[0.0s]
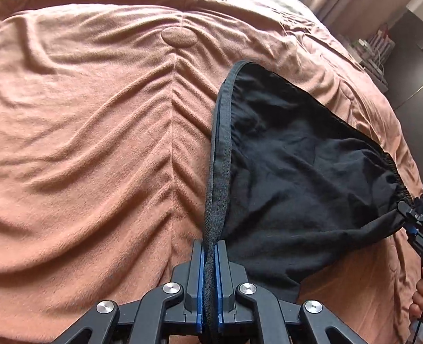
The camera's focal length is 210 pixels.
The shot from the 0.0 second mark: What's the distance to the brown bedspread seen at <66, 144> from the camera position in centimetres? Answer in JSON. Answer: {"estimate_cm": 16.5}
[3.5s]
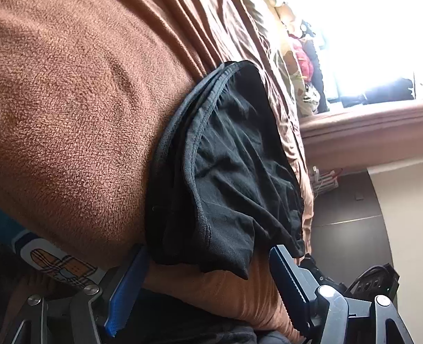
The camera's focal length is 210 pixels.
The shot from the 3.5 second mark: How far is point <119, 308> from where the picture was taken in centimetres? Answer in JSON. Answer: {"estimate_cm": 6.5}
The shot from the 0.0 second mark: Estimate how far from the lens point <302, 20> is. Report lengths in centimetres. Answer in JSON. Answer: {"estimate_cm": 58.9}
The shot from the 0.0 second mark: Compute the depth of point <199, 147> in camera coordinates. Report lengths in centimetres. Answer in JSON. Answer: {"estimate_cm": 21.2}
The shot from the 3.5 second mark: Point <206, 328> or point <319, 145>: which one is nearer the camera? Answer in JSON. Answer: {"estimate": "point <206, 328>"}
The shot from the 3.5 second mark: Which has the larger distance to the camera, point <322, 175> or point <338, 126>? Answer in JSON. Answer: {"estimate": "point <322, 175>"}
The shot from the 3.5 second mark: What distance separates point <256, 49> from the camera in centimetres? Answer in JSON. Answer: {"estimate_cm": 59.9}
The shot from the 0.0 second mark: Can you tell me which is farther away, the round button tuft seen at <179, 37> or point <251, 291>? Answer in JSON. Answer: {"estimate": "round button tuft seen at <179, 37>"}
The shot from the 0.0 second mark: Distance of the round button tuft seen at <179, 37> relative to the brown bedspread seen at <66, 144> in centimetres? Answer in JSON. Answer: {"estimate_cm": 23.3}
